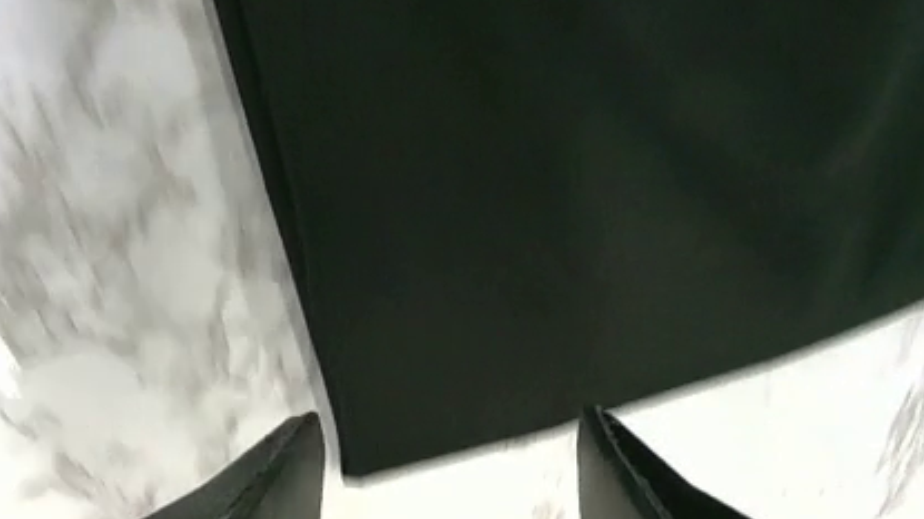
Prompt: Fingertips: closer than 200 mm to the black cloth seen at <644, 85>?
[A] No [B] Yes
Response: B

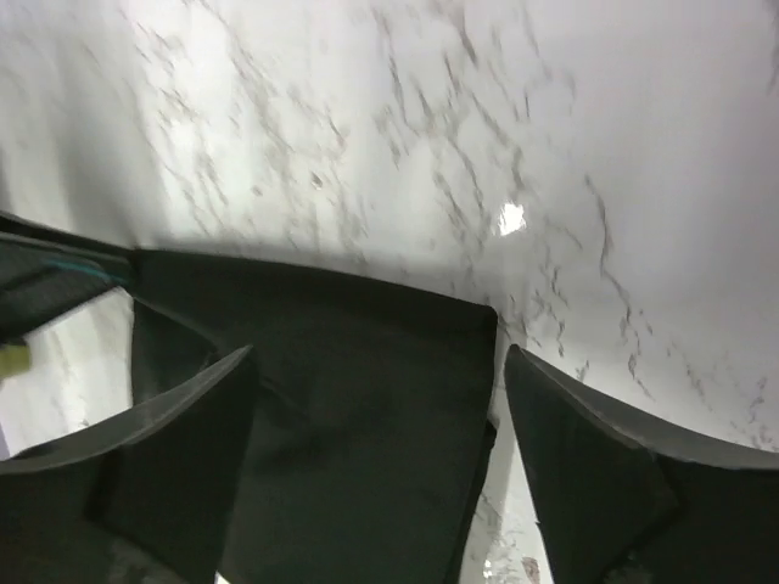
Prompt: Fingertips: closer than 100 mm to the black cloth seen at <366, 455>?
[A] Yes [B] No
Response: A

